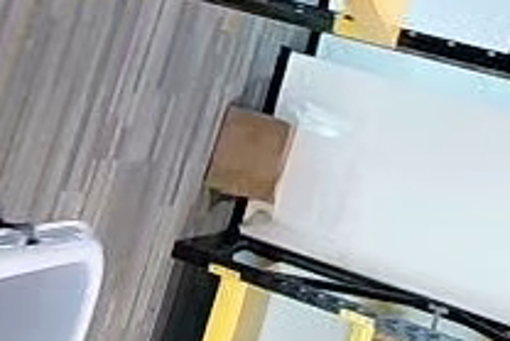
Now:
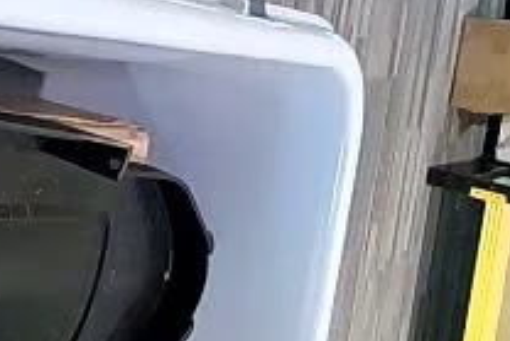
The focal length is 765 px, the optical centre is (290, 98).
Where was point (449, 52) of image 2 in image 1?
[210, 136]
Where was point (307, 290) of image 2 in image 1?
out of view
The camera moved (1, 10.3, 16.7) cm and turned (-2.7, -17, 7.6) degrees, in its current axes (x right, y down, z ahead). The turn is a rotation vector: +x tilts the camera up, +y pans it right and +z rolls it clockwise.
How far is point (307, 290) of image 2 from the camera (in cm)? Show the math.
In image 1: out of view, so can't triangulate
Depth ~ 39.7 cm
